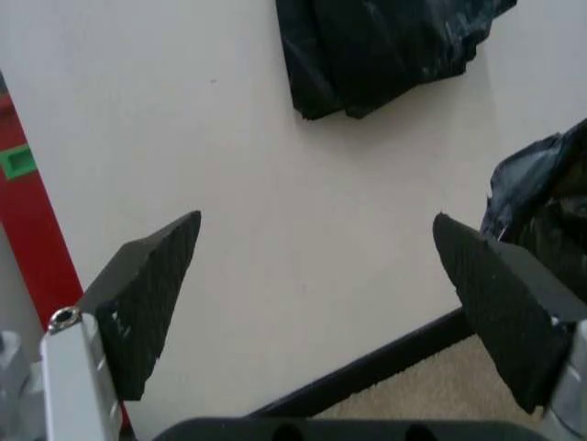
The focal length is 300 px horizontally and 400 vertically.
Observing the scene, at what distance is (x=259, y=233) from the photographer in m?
0.510

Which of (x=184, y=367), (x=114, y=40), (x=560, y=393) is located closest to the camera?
(x=560, y=393)

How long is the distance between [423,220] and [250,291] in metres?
0.338

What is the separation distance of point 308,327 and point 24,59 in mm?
541

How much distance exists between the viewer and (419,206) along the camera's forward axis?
1.825ft

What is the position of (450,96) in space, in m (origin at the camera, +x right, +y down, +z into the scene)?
(0.285, -0.176, 0.534)

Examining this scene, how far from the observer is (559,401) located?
0.229 feet

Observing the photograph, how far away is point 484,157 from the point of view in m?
0.563

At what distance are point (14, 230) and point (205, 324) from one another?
1.344ft

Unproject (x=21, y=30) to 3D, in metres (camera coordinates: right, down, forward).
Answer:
(-0.383, -0.205, 0.409)

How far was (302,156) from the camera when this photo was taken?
503 millimetres

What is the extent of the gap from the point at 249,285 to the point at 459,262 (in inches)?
17.39

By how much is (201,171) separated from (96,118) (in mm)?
163

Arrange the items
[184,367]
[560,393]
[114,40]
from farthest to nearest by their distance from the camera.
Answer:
[184,367] → [114,40] → [560,393]

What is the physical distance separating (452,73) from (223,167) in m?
0.397

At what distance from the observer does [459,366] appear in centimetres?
56.7

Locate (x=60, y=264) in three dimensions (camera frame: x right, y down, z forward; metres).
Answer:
(-0.463, 0.057, 0.577)

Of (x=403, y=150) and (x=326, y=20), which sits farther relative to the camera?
(x=403, y=150)

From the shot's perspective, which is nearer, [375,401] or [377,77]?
[377,77]

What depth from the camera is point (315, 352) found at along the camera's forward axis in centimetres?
56.3

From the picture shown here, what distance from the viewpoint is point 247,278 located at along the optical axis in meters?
0.518

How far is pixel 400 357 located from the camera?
0.591m

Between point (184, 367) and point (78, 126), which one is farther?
point (184, 367)
